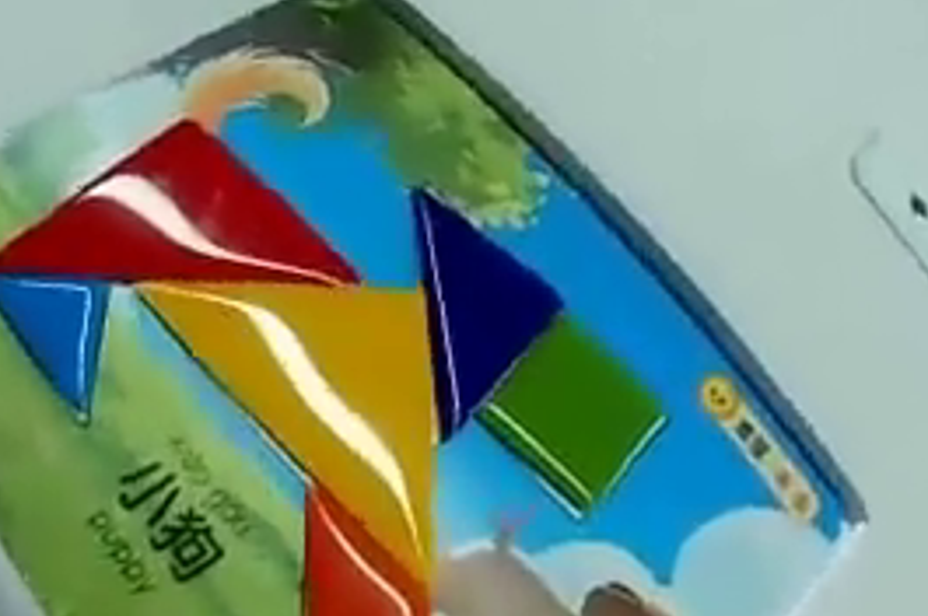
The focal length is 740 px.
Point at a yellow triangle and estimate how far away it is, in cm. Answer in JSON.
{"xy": [327, 365], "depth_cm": 14.9}
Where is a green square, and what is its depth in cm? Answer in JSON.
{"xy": [576, 411], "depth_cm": 15.2}
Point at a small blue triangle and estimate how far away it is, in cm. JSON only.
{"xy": [495, 306], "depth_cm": 15.8}
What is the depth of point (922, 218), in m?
0.229
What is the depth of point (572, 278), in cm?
16.3
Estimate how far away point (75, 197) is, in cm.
15.6
